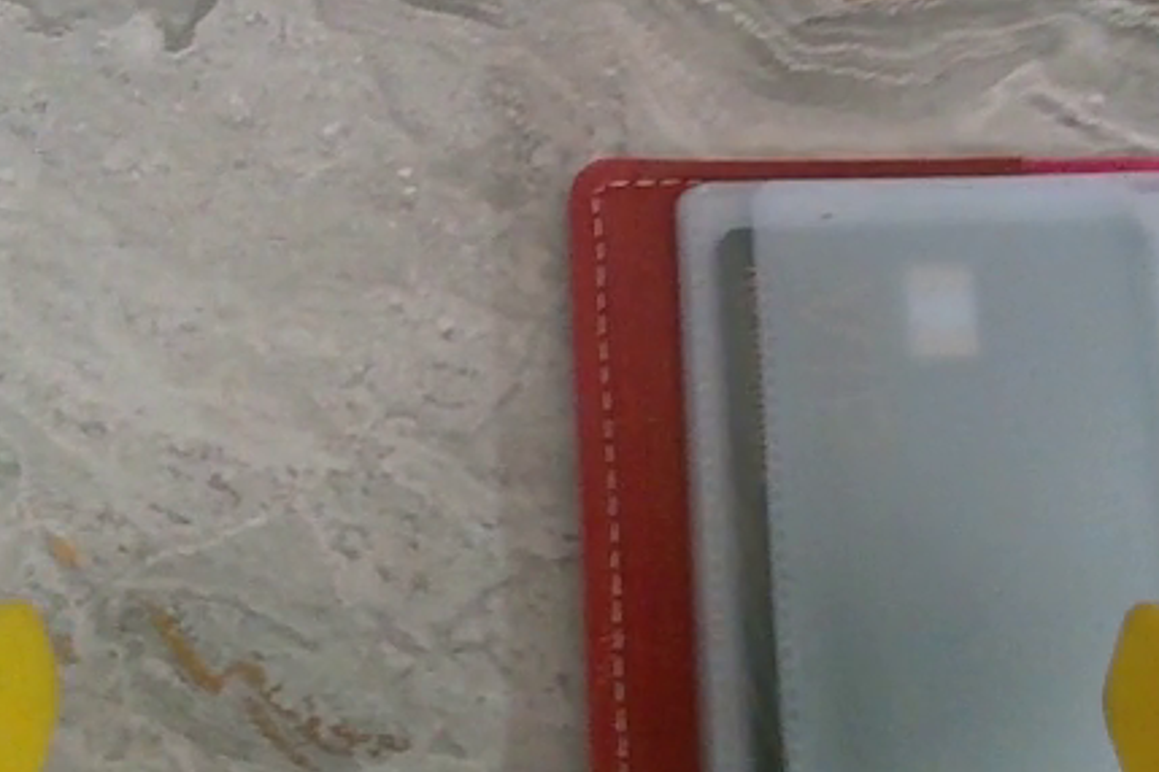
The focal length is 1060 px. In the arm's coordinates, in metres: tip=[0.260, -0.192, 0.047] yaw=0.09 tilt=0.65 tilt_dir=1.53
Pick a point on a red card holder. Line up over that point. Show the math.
Red card holder: pixel (644, 735)
Where the gripper would land: (551, 617)
Offset right in the image ≈ 0.011 m
Offset up in the image ≈ -0.013 m
Image right, in the arm's axes = (cos(yaw), sin(yaw)) = (cos(0.09), sin(0.09)) = (0.996, 0.090)
Image up, in the arm's axes = (-sin(yaw), cos(yaw)) = (-0.090, 0.996)
Move = offset right * image right + offset up * image up = 0.011 * (0.996, 0.090) + (-0.013) * (-0.090, 0.996) = (0.012, -0.012) m
Goal = tip + move = (0.260, -0.192) + (0.012, -0.012) = (0.272, -0.204) m
Length of the move = sqrt(0.012^2 + (-0.012)^2) = 0.017 m
Lined up before the move (within 0.02 m)? 0.017 < 0.02, so yes
